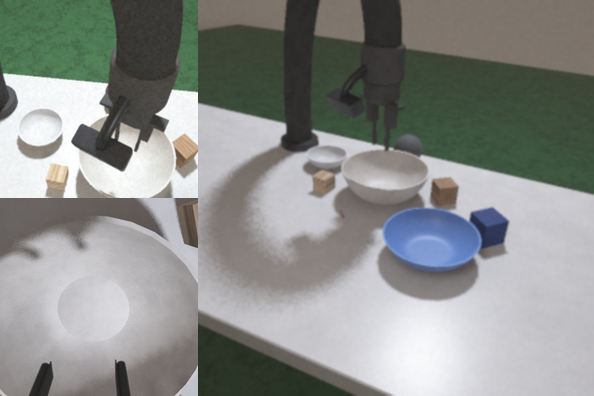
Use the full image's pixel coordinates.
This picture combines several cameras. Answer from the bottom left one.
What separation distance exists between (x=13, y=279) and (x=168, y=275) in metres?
0.118

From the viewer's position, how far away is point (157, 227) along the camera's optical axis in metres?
0.179

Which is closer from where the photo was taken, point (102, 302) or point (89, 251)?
point (89, 251)

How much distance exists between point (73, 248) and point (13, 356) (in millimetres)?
105

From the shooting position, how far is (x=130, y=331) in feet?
0.682

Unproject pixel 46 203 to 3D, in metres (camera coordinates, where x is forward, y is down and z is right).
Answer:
(0.173, -0.076, -0.042)

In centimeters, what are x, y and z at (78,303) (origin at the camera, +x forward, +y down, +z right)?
(20.0, 0.6, -1.9)

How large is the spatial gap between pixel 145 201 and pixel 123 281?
6.9cm

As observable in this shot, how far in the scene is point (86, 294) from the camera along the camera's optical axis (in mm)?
196

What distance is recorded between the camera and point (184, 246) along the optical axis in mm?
184

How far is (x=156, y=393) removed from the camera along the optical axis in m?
0.180

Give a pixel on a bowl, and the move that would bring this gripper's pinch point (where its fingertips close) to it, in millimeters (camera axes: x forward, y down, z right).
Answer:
(90, 310), offset (102, -21, -1)

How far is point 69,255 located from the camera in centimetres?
17.2

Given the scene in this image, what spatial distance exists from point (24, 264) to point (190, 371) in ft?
0.493

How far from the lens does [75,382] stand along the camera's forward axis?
204 mm

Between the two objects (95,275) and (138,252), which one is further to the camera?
(95,275)

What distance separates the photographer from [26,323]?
19.1 cm
